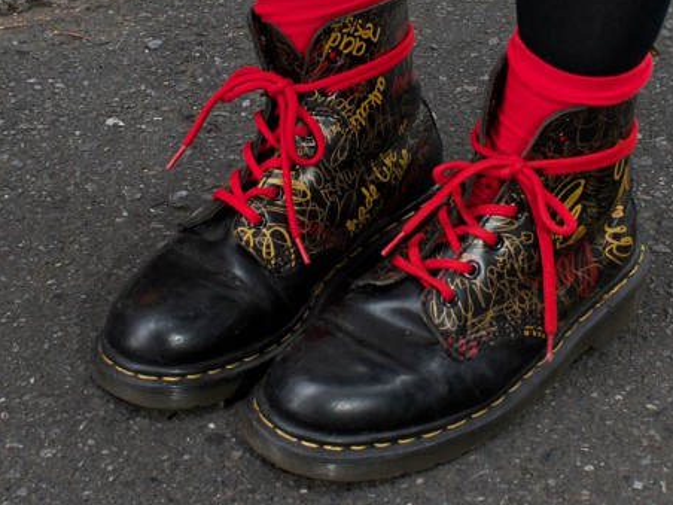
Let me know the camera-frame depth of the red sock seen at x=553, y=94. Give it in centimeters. 114.6 centimeters
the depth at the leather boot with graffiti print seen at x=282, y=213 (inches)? 47.9 inches
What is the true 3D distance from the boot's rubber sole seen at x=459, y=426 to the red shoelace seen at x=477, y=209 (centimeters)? 11.8 centimeters
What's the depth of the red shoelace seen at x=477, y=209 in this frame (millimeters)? 1182 millimeters
